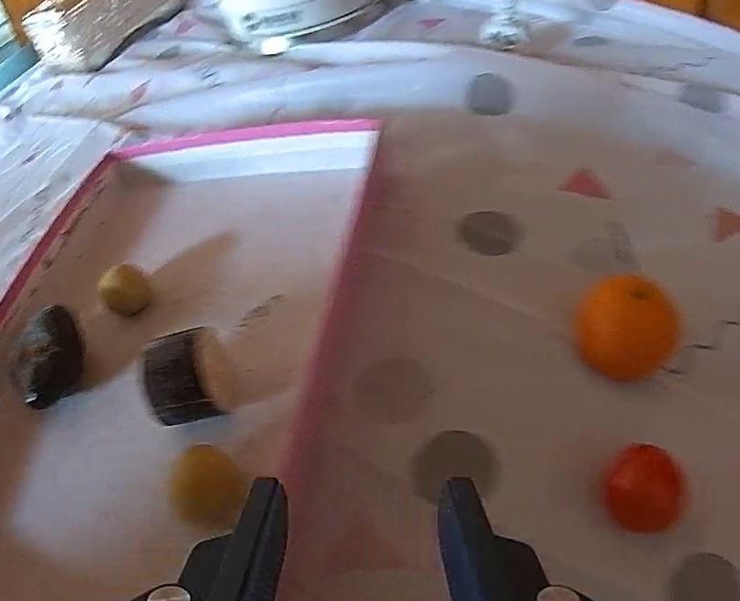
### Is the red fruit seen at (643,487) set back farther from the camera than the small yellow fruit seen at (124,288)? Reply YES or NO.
NO.

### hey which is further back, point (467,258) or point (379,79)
Point (379,79).

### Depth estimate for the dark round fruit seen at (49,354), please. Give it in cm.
22.4 centimetres.

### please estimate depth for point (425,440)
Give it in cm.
20.1 centimetres.

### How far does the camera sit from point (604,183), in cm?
27.7 centimetres.

